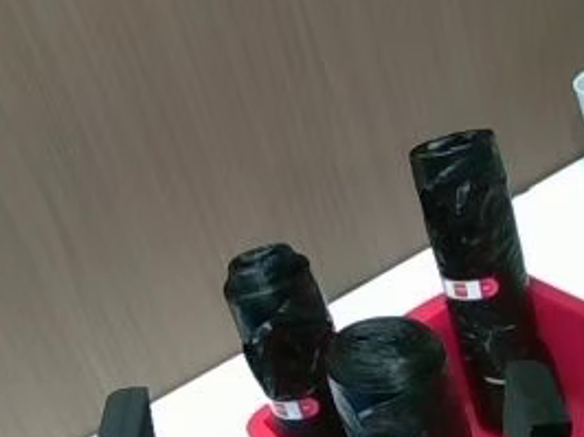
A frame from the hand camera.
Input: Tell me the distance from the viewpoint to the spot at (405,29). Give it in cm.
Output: Seen from the camera, the spot at (405,29) lies at a depth of 63.0 cm.
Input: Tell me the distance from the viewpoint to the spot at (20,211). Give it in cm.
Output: Seen from the camera, the spot at (20,211) lies at a depth of 54.5 cm.
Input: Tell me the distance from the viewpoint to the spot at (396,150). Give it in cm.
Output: Seen from the camera, the spot at (396,150) lies at a depth of 65.8 cm.
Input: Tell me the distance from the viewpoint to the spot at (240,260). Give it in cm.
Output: Seen from the camera, the spot at (240,260) lies at a depth of 40.6 cm.
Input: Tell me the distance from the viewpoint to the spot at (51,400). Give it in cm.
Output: Seen from the camera, the spot at (51,400) lies at a depth of 59.0 cm.
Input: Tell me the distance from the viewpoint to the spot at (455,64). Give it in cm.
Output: Seen from the camera, the spot at (455,64) lies at a depth of 65.9 cm.
